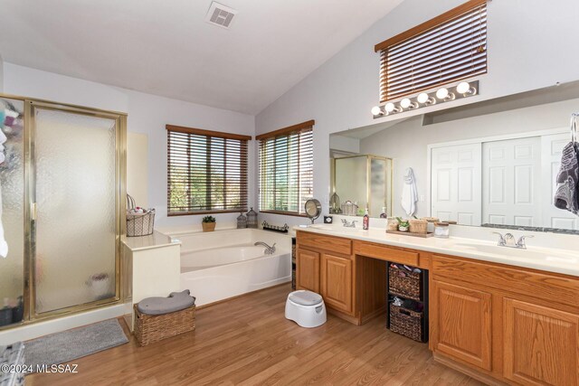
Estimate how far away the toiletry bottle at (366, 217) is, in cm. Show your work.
Opposite edges: (366, 207), (365, 230)
Physical size ≈ 24.5 cm
Apparent size = √((366 − 365)² + (230 − 207)²) = 23 px
Focal length ≈ 280 px
Distance from the camera = focal length × physical size ÷ apparent size = 280 × 24.5 ÷ 23 = 298.3 cm
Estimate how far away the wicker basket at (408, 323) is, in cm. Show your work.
Opposite edges: (390, 305), (421, 341)
Physical size ≈ 41.8 cm
Apparent size = √((421 − 390)² + (341 − 305)²) = 48 px
Distance from the camera = focal length × physical size ÷ apparent size = 280 × 41.8 ÷ 48 = 243.8 cm
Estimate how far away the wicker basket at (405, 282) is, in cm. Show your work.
Opposite edges: (390, 264), (420, 300)
Physical size ≈ 40.6 cm
Apparent size = √((420 − 390)² + (300 − 264)²) = 47 px
Distance from the camera = focal length × physical size ÷ apparent size = 280 × 40.6 ÷ 47 = 241.9 cm
